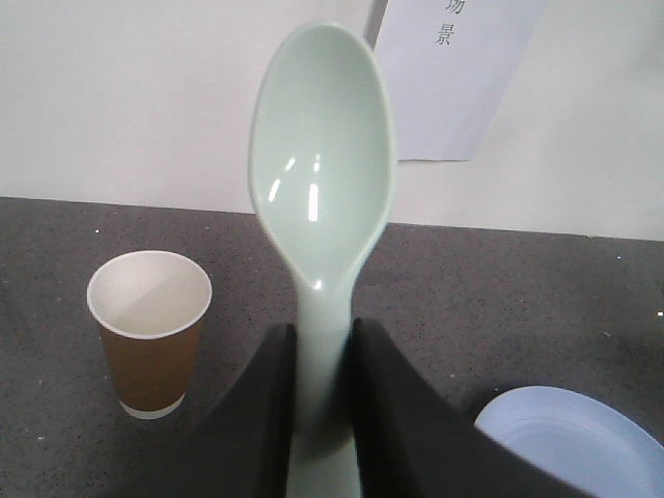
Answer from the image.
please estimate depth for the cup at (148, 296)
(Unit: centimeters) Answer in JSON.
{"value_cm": 43.4}

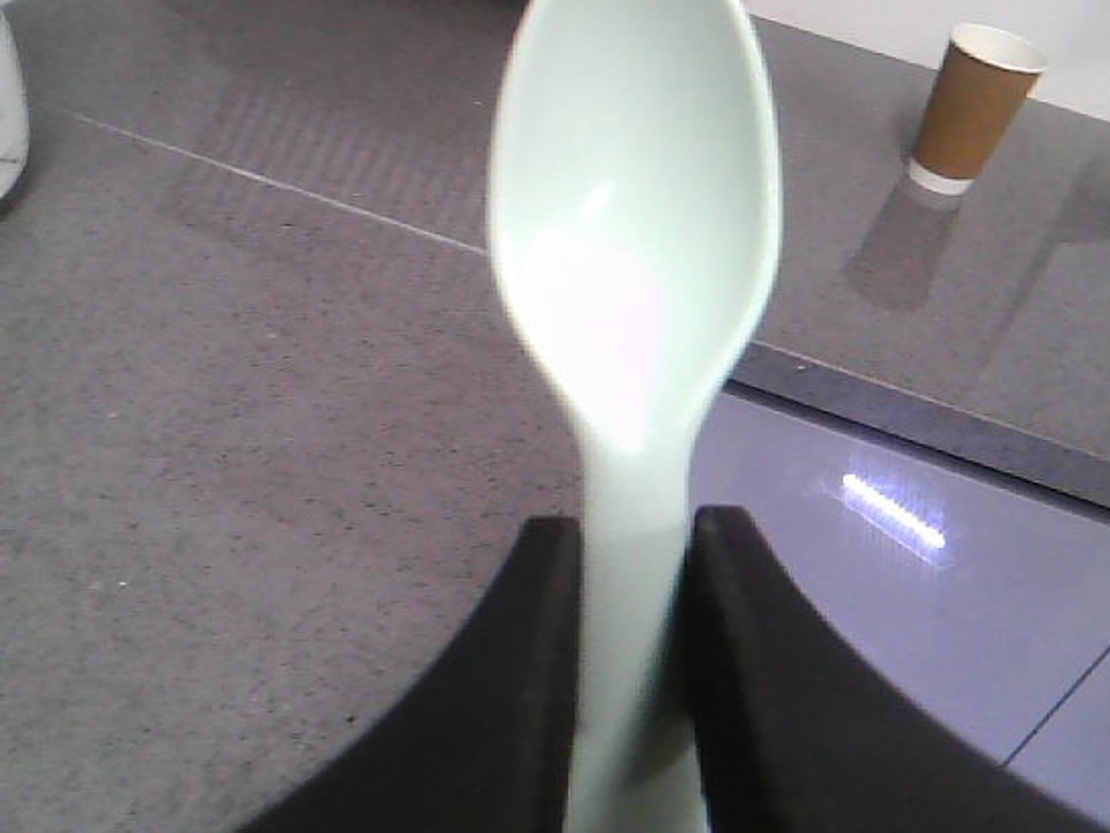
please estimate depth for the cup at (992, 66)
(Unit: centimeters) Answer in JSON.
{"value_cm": 84.3}

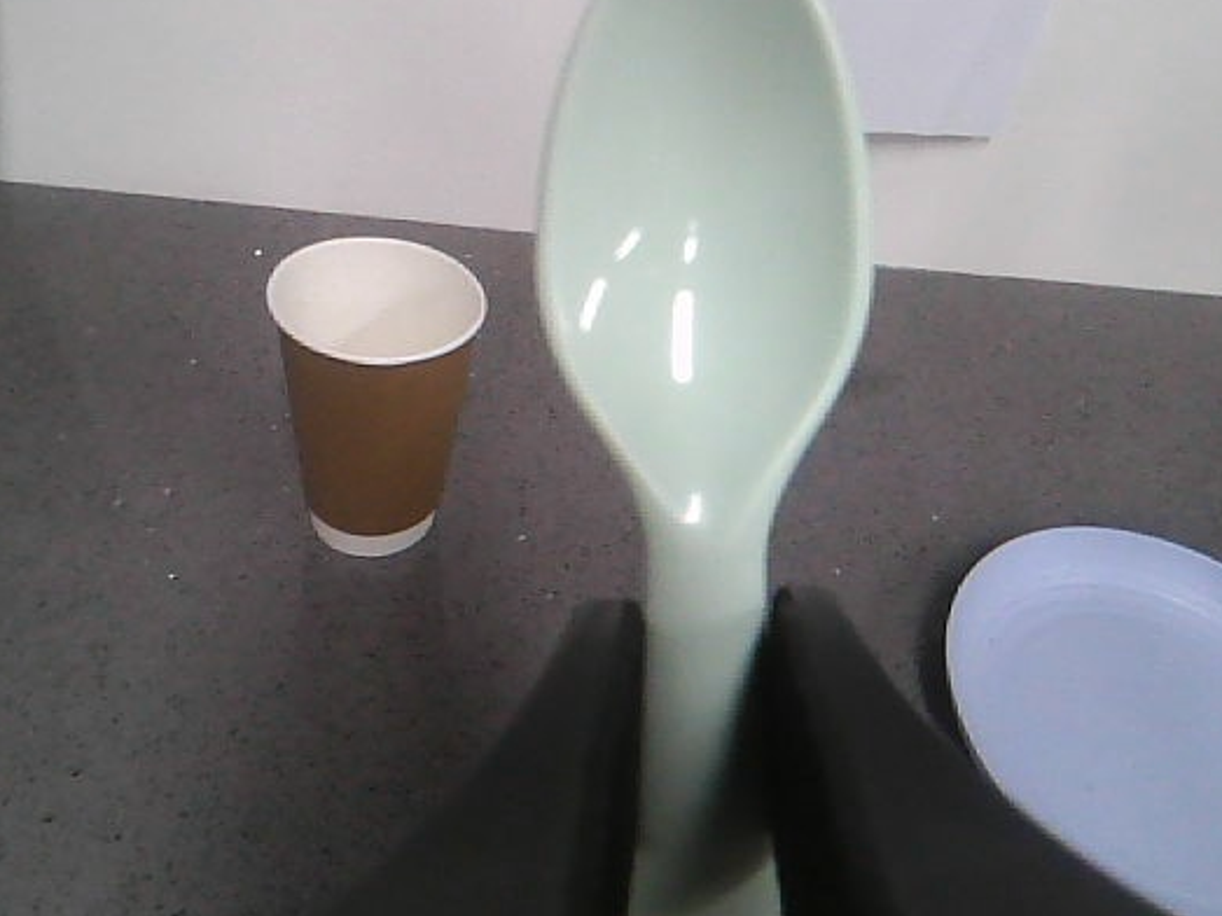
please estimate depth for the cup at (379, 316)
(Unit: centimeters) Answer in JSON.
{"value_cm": 53.3}

